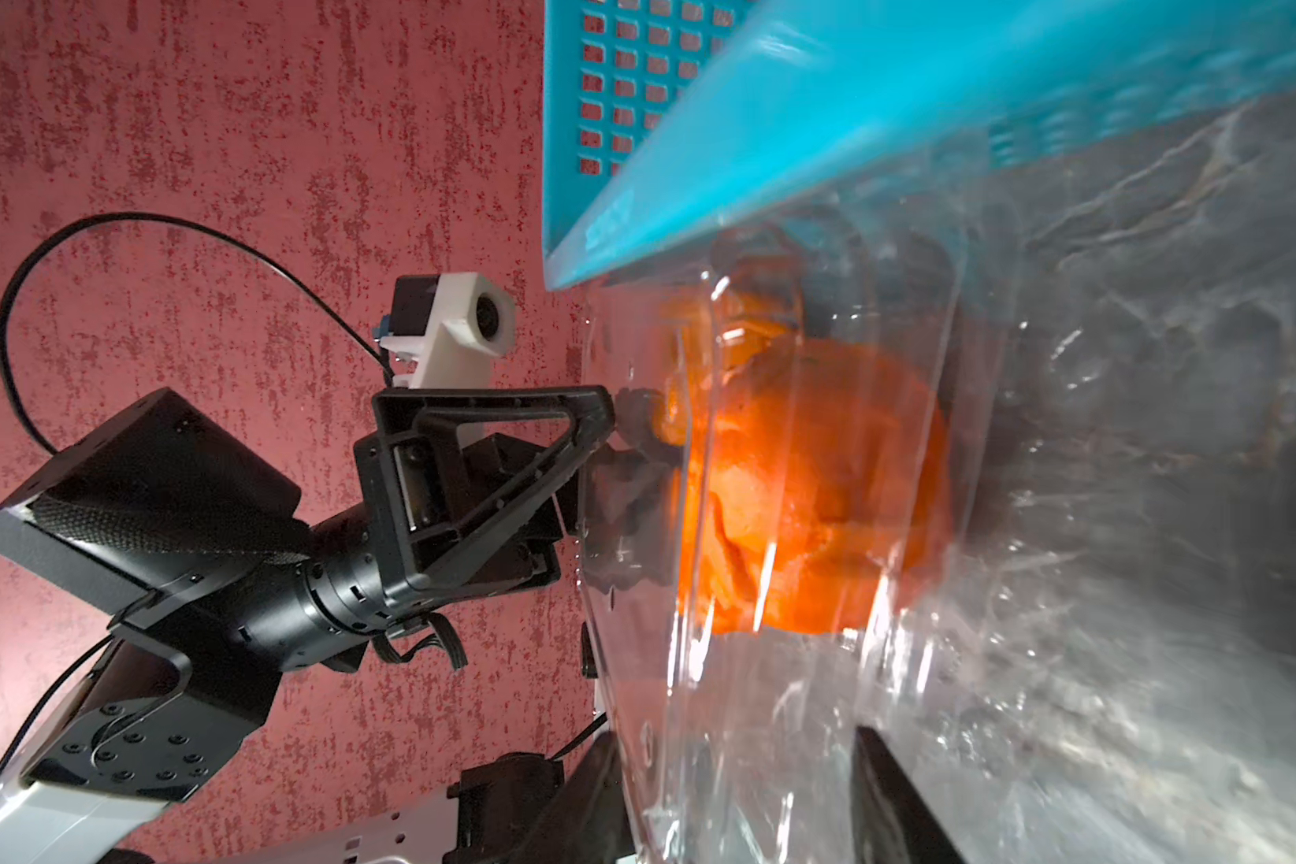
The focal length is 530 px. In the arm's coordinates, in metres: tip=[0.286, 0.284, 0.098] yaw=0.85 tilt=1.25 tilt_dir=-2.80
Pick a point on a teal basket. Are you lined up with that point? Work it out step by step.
Teal basket: at (628, 50)
Where the gripper would land if lowered vertically: (1080, 696)
Offset right in the picture ~ -0.144 m
Offset up in the picture ~ 0.225 m
Picture right, in the arm's axes = (cos(yaw), sin(yaw)) = (cos(0.85), sin(0.85)) = (0.660, 0.751)
Picture up, in the arm's axes = (-sin(yaw), cos(yaw)) = (-0.751, 0.660)
Move = offset right * picture right + offset up * picture up = -0.144 * (0.660, 0.751) + 0.225 * (-0.751, 0.660) = (-0.264, 0.040) m
Goal = tip + move = (0.286, 0.284) + (-0.264, 0.040) = (0.022, 0.324) m
Length of the move = sqrt((-0.264)**2 + 0.040**2) = 0.267 m
Lined up (within 0.02 m)? 0.267 >= 0.02, so no
